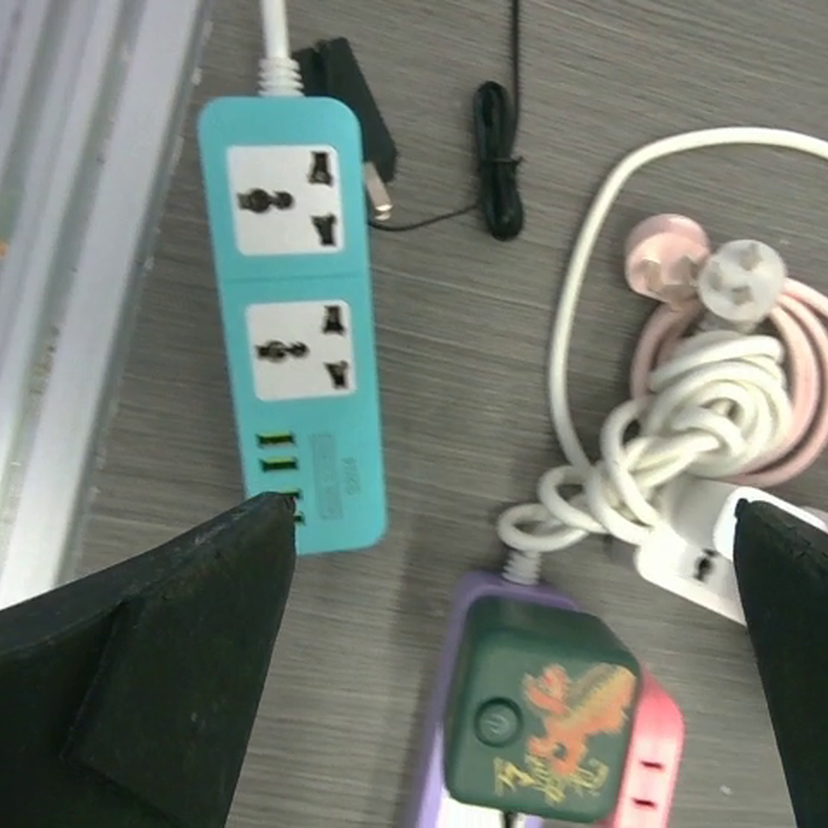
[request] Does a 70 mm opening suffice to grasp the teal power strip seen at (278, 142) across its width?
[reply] Yes.
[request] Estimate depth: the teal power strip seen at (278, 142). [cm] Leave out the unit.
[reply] 23.2
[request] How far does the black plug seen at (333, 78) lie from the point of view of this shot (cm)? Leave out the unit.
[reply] 27.8
